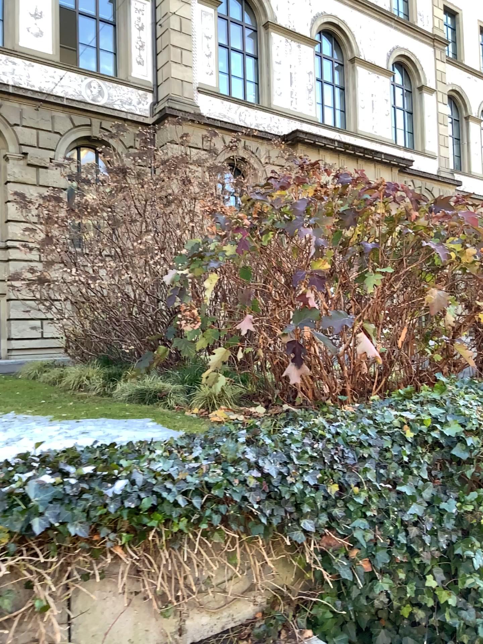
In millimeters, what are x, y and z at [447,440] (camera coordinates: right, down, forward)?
(970, 586, 2500)

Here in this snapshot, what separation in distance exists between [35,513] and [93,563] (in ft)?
0.77

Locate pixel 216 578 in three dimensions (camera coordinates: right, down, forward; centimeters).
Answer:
(-8, 90, 183)

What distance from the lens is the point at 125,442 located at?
2.22 metres

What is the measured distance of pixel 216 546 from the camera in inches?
71.3

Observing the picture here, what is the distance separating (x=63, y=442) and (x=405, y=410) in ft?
5.27

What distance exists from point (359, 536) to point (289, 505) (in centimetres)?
30

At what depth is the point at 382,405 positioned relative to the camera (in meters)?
2.72

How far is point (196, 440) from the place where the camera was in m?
2.23

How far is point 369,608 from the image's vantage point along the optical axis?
2.03 m

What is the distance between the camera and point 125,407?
181 inches

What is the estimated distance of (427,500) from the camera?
2221 mm

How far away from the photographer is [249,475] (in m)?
1.89

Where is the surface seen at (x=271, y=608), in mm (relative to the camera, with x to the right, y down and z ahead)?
(113, 1066, 1937)

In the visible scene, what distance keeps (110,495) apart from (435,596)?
4.62 feet

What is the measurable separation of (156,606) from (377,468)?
1.01 meters

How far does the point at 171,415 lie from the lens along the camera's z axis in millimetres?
4109
